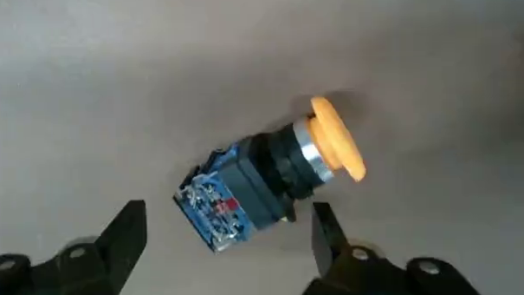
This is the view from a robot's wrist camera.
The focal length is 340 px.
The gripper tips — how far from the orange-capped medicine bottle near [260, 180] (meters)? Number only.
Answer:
0.028
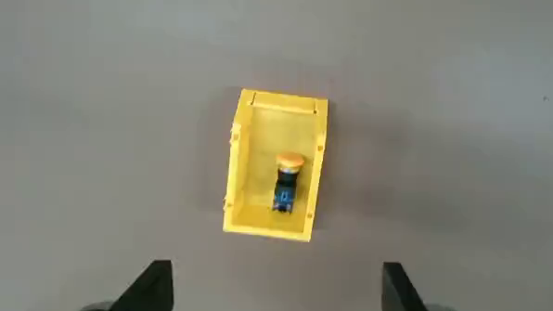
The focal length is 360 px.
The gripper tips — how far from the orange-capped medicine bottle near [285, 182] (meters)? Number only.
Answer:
0.339
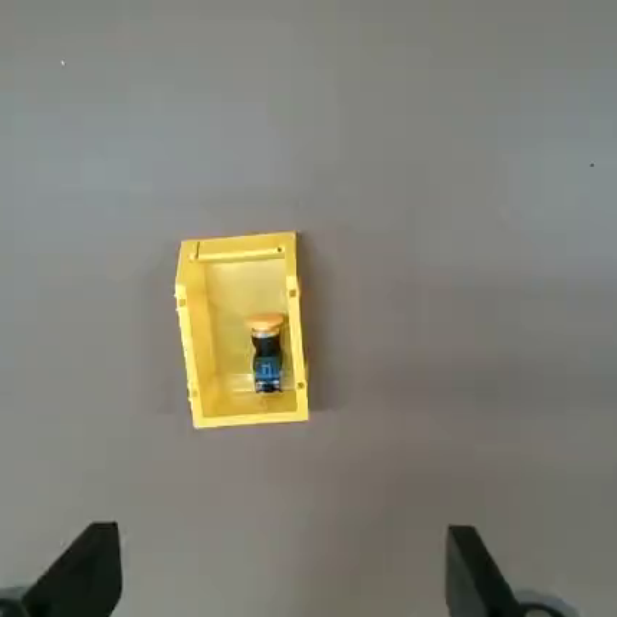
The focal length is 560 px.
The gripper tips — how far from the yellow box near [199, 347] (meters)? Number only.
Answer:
0.418
